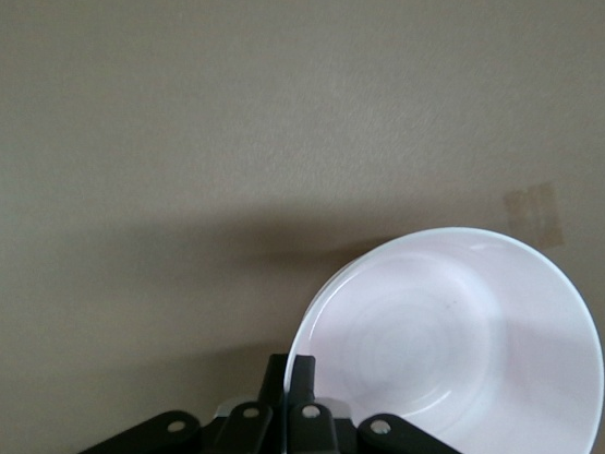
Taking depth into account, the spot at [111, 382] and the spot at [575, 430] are 19cm apart.
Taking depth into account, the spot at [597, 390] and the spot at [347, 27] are 17cm apart.
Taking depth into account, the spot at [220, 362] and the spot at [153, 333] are 3cm apart.
